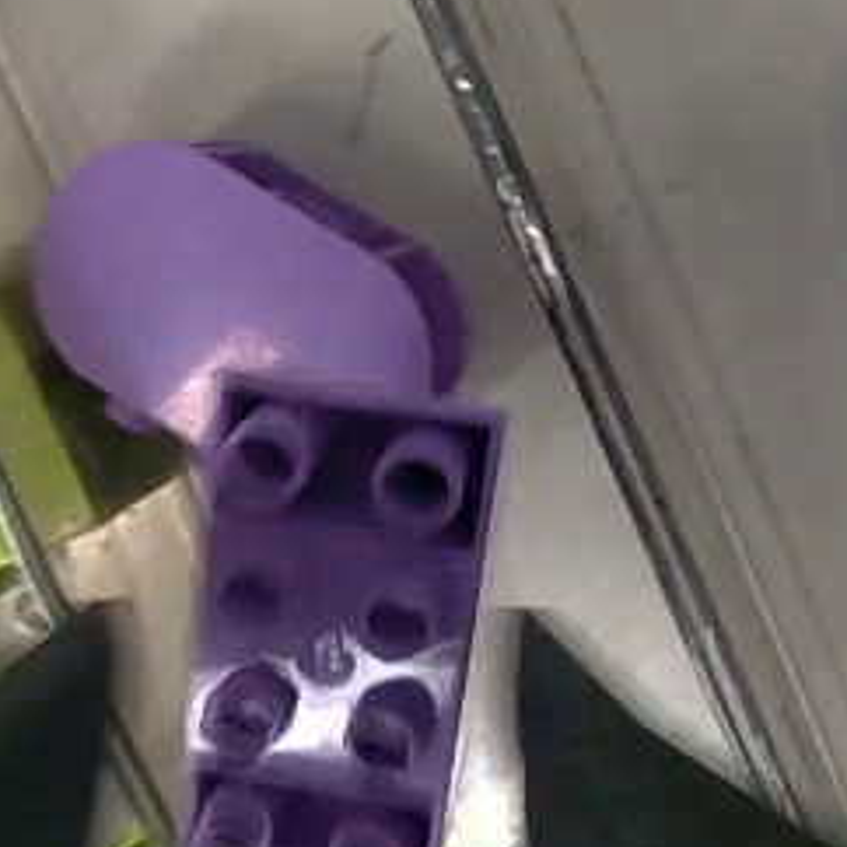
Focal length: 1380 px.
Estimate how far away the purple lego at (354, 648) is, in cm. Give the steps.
Physical span ≈ 3.1 cm
Opposite edges: (201, 627), (467, 665)
Apparent span = √((467 − 201)² + (665 − 627)²) = 269 px
Depth = focal length × physical span ÷ apparent span = 1380 × 3.1 ÷ 269 = 15.9 cm
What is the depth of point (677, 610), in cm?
16.8
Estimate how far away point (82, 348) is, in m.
0.20
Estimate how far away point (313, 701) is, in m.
0.16
